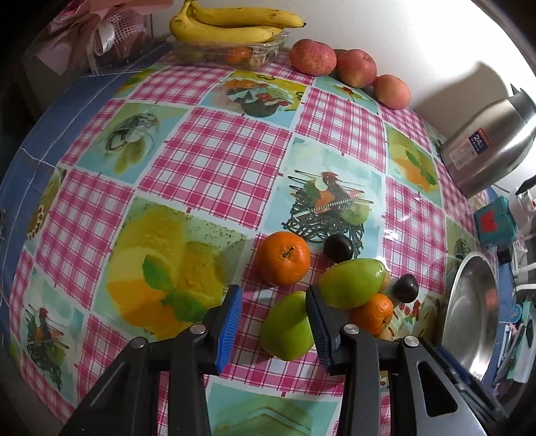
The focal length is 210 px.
(1) Determine whether the orange near [283, 256] is narrower than 3.5in.
(A) Yes
(B) No
Solution: A
(2) The orange near [283, 256] is how far from the camera?
(A) 5.4in
(B) 1.5in
(C) 10.4in
(D) 2.8in
Solution: A
(3) If I drew a straight line from the orange near [283, 256] to the green pear-shaped fruit near [285, 329], how long would it be?
(A) 1.9in
(B) 3.6in
(C) 6.9in
(D) 13.2in
Solution: A
